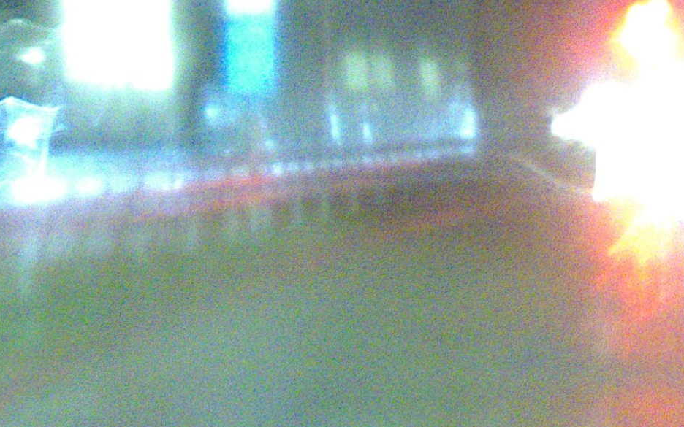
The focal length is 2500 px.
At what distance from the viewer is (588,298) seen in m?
22.2

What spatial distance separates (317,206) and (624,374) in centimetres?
1360

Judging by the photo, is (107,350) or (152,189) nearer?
(107,350)

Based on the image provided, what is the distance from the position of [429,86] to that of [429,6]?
938mm

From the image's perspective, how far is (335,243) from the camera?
26.8 metres

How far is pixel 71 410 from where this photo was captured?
13.7 m

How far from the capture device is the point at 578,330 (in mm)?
18966

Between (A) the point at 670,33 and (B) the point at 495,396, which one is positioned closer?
(B) the point at 495,396

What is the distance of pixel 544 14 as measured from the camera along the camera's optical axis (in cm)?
5282

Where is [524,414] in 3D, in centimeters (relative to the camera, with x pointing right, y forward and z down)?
(100, 1381, 110)

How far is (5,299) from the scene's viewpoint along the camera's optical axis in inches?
758

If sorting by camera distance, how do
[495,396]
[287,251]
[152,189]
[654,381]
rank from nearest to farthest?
[495,396]
[654,381]
[287,251]
[152,189]

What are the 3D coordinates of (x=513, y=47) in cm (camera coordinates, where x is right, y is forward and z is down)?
(362, 5282, -348)

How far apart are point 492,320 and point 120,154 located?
11.1 m

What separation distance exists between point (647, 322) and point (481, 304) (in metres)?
1.71

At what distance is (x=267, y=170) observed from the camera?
29.6 metres

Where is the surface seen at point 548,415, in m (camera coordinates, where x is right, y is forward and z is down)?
(1.15, 14.03, 1.13)

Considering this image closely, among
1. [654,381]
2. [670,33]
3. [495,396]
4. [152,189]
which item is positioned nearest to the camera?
[495,396]

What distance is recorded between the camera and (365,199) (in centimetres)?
2956

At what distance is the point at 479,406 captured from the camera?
1407 cm

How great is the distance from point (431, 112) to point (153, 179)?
3.37m

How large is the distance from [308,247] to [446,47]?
388cm
